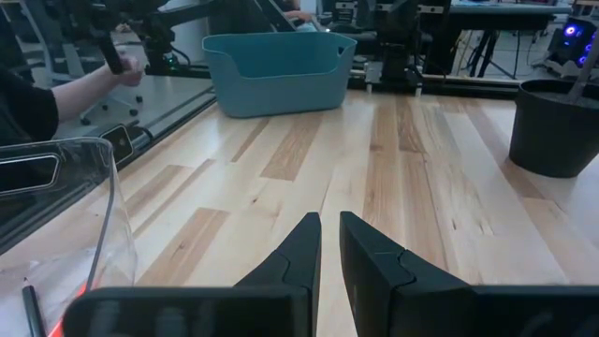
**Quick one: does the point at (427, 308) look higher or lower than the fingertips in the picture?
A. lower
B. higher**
A

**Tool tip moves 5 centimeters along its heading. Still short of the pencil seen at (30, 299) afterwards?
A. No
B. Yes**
B

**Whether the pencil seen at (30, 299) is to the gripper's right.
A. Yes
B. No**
B

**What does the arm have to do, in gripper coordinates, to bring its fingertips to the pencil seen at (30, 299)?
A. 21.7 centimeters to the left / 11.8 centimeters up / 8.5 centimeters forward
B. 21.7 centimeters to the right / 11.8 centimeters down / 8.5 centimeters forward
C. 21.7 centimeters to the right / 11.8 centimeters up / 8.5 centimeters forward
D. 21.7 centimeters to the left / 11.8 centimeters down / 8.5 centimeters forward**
D

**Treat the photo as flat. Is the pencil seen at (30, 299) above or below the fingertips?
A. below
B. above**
A

